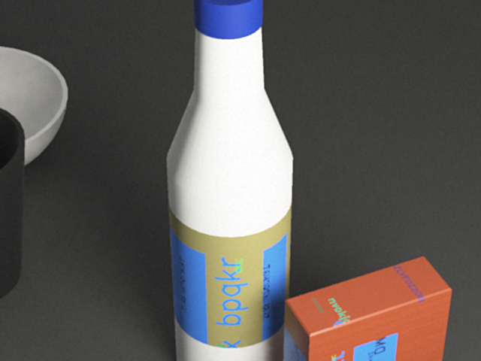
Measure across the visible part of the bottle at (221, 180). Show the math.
Real span ≈ 5.8 cm
Edges: (167, 180), (291, 180)
Apparent span = 291 - 167 = 124 px
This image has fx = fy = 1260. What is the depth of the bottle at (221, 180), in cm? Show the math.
Distance from the camera = focal length * real span / apparent span = 1260 * 5.8 / 124 = 58.9 cm
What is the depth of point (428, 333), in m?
0.607
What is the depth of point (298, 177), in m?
0.807
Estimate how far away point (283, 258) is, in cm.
61.8
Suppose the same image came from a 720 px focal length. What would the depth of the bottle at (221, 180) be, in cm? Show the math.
Distance from the camera = focal length * real span / apparent span = 720 * 5.8 / 124 = 33.7 cm
